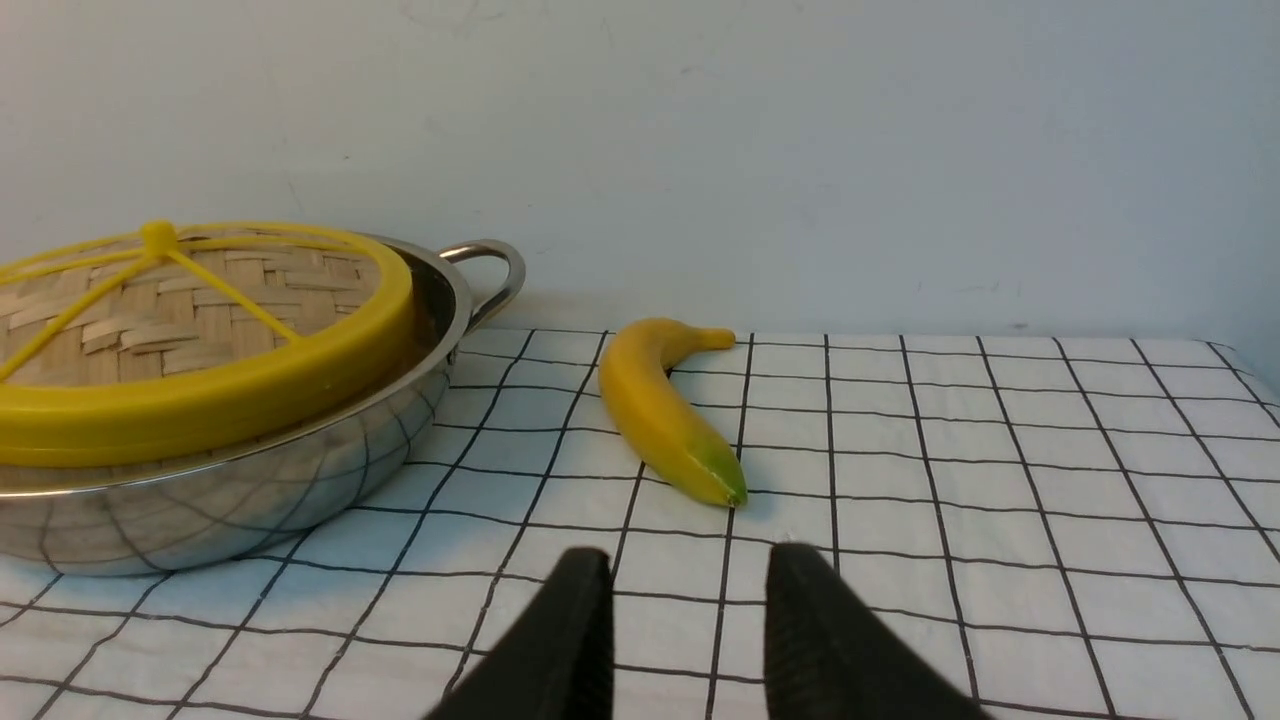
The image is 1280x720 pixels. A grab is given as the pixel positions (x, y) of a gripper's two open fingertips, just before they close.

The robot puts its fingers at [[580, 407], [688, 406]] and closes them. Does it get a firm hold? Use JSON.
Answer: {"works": true}

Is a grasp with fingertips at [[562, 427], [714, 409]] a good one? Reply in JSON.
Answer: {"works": true}

